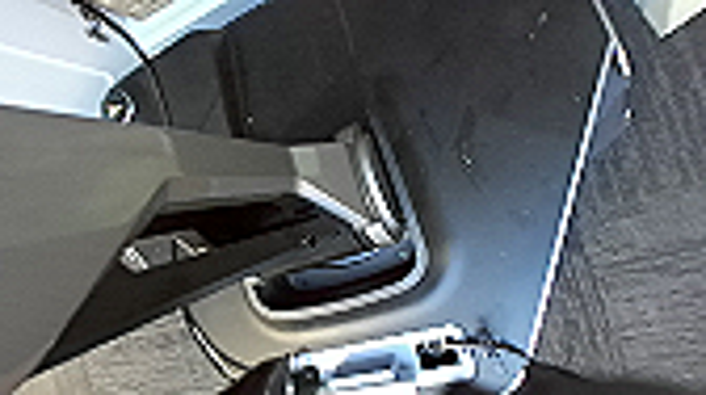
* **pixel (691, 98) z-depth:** 22.1 inches
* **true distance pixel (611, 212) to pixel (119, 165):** 27.9 inches
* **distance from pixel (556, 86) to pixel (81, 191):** 15.5 inches
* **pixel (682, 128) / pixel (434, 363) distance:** 21.5 inches
